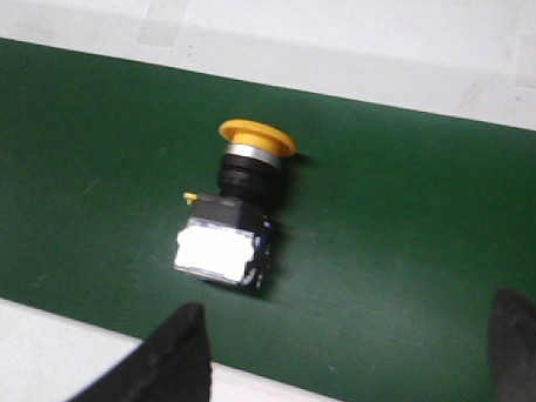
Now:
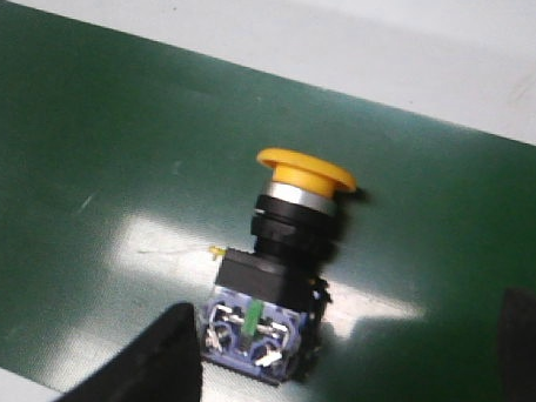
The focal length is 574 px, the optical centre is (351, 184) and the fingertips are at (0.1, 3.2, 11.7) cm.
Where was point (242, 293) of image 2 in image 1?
[210, 222]
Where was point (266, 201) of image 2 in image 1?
[227, 158]
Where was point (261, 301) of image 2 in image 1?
[224, 227]
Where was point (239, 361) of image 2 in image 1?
[207, 271]
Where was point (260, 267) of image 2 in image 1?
[223, 203]
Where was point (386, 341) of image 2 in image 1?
[323, 261]
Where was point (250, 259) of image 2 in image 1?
[216, 198]
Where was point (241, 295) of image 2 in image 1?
[209, 224]
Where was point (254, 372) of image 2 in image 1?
[217, 277]
